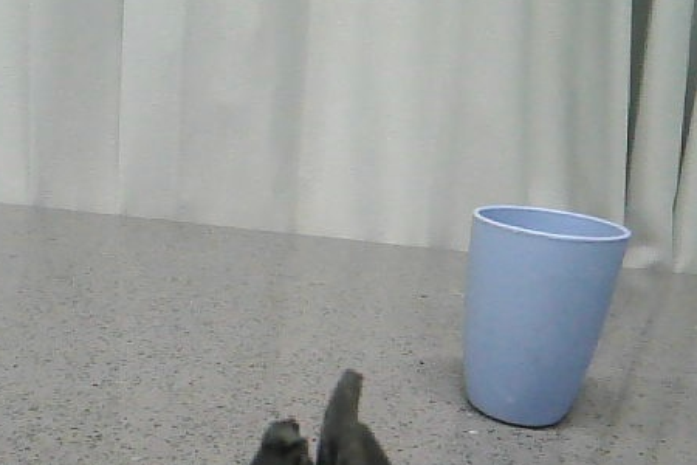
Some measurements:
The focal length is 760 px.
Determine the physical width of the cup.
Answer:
6.8 centimeters.
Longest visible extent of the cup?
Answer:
12.2 centimeters.
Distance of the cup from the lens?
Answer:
36.4 centimeters.
